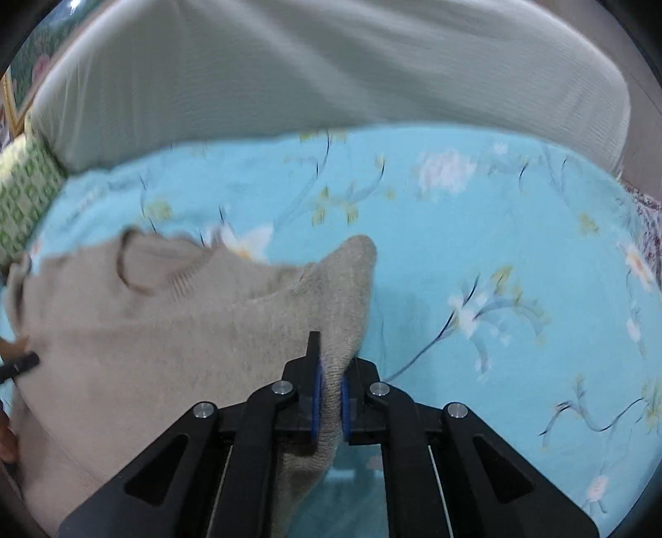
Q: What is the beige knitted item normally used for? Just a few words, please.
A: Wearing to keep warm
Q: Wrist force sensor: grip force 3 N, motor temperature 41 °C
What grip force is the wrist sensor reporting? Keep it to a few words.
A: 3 N
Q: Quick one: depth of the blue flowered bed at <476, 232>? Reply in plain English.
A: The z-distance from the camera to the blue flowered bed at <476, 232> is 0.193 m.
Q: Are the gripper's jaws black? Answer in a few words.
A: Yes, they are black.
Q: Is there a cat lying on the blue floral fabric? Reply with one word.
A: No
